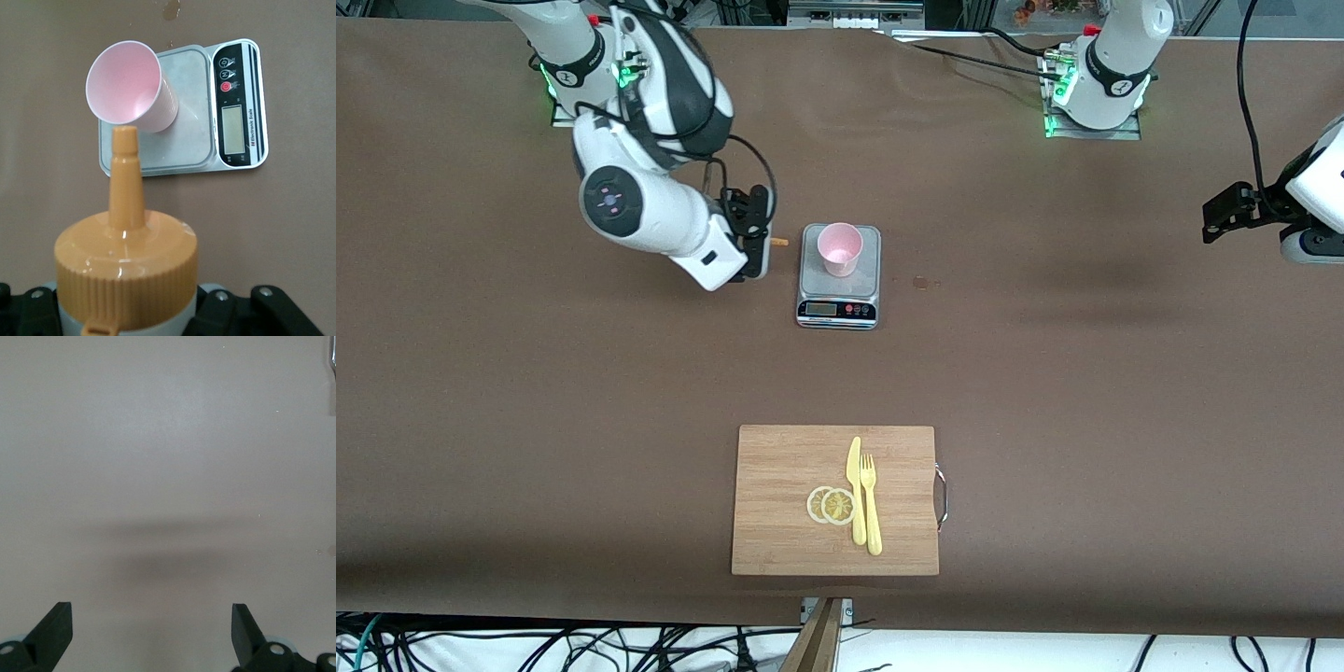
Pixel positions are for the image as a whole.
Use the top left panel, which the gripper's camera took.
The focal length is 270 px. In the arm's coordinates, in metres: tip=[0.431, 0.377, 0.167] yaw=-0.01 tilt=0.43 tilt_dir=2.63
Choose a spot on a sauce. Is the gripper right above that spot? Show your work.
Sauce: pixel (126, 270)
Spot straight below the gripper: (200, 230)
Gap right in the image ≈ 0.035 m (as if seen from straight overhead; perspective puts the point's pixel left of the landing spot)
Gap up in the image ≈ 0.023 m (as if seen from straight overhead; perspective puts the point's pixel below the landing spot)
Image right, in the arm's axes = (cos(yaw), sin(yaw)) = (cos(-0.01), sin(-0.01)) = (1.000, -0.010)
Image up, in the arm's axes = (-sin(yaw), cos(yaw)) = (0.010, 1.000)
Move = gap right × image right + gap up × image up = 0.035 × (1.000, -0.010) + 0.023 × (0.010, 1.000) = (0.035, 0.023) m
New position = tip + move = (0.431, 0.377) + (0.035, 0.023) = (0.466, 0.400) m
Distance to move = √(0.035² + 0.023²) = 0.042 m
Lined up (within 0.02 m)? 0.042 ≥ 0.02, so no
